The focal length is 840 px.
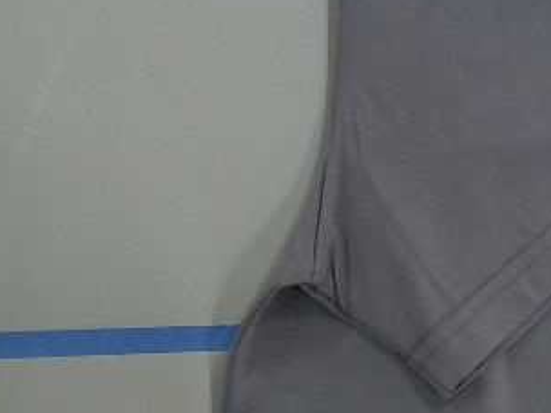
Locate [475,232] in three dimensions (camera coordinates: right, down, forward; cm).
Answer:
(8.4, 1.1, 34.6)

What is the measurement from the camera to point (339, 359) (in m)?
0.327

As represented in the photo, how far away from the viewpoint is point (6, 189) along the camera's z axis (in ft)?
1.135

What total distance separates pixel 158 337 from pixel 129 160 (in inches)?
2.91

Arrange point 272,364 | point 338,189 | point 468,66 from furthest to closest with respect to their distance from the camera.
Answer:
point 468,66
point 338,189
point 272,364

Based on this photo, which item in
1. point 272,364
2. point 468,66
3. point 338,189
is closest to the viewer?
point 272,364

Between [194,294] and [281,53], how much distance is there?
0.370 feet

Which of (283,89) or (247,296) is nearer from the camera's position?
(247,296)

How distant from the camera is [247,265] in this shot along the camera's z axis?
0.340 m

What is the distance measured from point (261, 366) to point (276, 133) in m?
0.099

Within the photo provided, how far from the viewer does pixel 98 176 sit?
349 millimetres

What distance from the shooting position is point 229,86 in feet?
1.200

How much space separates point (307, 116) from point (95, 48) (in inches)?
3.63

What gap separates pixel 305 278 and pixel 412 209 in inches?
2.13

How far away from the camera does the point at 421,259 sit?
0.342 meters

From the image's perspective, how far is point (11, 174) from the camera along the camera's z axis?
13.70 inches

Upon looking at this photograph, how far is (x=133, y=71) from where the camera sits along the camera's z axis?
366mm

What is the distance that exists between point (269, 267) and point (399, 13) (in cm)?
13.3

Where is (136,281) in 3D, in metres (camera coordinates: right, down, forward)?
(-0.053, 0.029, 0.336)

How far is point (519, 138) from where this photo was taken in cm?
36.2

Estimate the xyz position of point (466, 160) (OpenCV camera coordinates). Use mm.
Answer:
(82, -20, 358)

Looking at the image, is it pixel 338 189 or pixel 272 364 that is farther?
pixel 338 189
